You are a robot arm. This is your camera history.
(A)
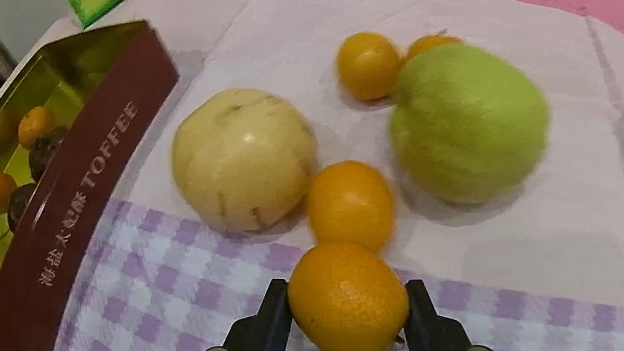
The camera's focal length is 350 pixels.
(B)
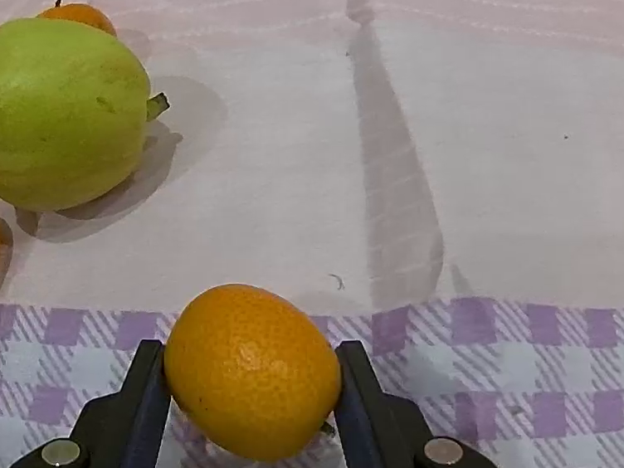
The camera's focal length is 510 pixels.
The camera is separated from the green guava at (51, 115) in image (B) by 131 millimeters.
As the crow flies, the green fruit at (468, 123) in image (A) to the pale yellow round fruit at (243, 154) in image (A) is 80 millimeters.
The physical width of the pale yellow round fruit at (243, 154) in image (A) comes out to 59 millimeters.
